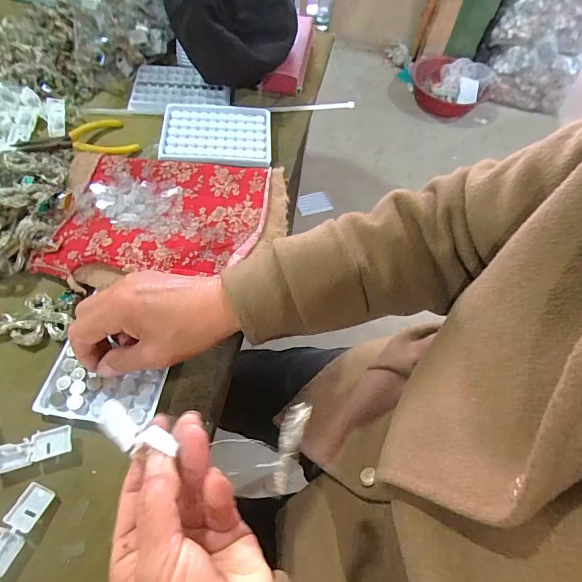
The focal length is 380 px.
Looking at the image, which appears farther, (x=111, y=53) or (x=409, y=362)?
(x=111, y=53)

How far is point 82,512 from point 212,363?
139 millimetres

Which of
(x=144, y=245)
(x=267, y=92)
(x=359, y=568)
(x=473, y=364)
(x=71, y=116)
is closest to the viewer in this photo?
(x=473, y=364)

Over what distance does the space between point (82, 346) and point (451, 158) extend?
162.7cm

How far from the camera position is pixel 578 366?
0.133m

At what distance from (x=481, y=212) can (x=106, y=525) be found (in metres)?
0.343

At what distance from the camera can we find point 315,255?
0.939 ft

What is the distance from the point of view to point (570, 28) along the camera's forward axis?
150.3cm

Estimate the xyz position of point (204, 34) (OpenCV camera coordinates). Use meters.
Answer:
(-0.103, -0.303, 0.451)

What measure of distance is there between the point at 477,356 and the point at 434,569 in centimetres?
11.5

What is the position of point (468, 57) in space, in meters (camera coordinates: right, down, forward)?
(0.806, -1.062, 1.735)

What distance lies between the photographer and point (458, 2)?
1.665 metres

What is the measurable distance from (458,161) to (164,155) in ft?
4.873

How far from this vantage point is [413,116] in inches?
67.60

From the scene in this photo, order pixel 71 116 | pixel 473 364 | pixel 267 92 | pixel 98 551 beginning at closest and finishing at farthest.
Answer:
pixel 473 364
pixel 98 551
pixel 71 116
pixel 267 92

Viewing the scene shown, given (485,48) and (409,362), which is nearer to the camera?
(409,362)

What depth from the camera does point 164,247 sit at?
0.375 m

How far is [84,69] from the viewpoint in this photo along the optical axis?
1.632ft

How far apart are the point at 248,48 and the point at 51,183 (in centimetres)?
28.3

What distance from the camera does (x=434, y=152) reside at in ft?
5.183

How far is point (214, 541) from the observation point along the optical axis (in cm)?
22.0

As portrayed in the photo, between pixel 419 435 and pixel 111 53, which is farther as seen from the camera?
pixel 111 53

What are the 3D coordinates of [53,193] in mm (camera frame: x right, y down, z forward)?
(-235, -97, 377)
